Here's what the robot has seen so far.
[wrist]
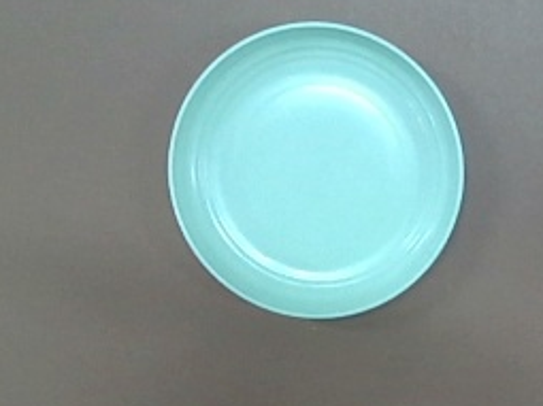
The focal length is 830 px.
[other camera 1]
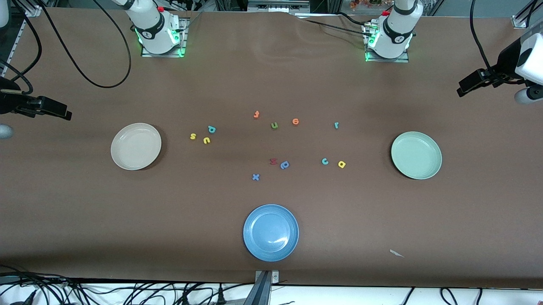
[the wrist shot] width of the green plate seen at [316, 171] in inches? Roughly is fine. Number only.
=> 8
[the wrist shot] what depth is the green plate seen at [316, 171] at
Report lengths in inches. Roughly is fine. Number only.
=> 22
